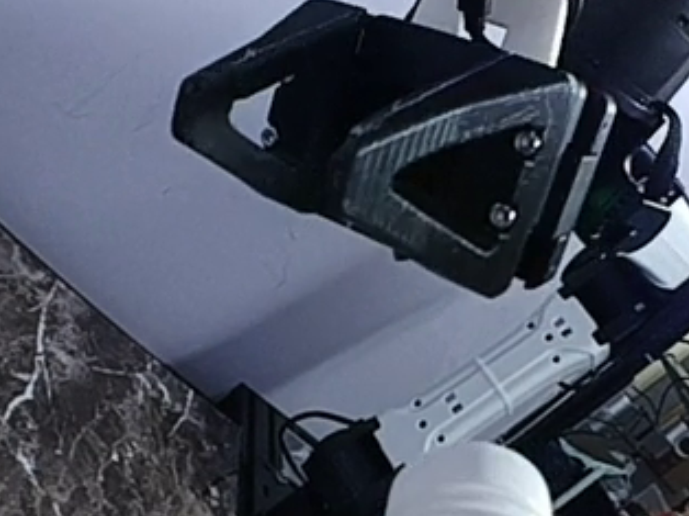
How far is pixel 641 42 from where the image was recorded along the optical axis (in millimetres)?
258

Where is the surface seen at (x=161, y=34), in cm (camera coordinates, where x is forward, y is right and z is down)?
(65.6, -17.0, -20.3)

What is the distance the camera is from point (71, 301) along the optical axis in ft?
2.152

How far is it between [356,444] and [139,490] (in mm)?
175

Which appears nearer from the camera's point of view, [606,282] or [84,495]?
[84,495]

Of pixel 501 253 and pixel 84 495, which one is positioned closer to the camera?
pixel 501 253

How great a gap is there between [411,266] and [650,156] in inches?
18.62

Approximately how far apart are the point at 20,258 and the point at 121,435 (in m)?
0.186

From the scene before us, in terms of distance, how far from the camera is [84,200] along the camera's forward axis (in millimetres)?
718

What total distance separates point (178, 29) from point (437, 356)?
447 mm

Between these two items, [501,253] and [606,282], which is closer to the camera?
[501,253]

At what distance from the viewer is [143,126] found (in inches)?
27.28

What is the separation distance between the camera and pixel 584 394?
83.2 centimetres

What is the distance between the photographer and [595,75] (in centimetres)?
26.8

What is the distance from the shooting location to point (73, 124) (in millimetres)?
683

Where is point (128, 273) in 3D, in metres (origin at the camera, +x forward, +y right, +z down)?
(0.756, -0.223, 0.014)

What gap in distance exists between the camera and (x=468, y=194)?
0.202 m

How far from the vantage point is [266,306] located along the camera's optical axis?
31.06 inches

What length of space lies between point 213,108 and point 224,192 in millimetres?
557

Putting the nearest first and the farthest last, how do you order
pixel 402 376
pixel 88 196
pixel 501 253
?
pixel 501 253 → pixel 88 196 → pixel 402 376

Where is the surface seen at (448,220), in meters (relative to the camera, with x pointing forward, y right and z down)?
(0.204, 0.028, -0.010)

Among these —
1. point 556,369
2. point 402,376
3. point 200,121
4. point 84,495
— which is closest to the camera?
point 200,121

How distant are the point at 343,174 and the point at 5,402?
0.438 meters
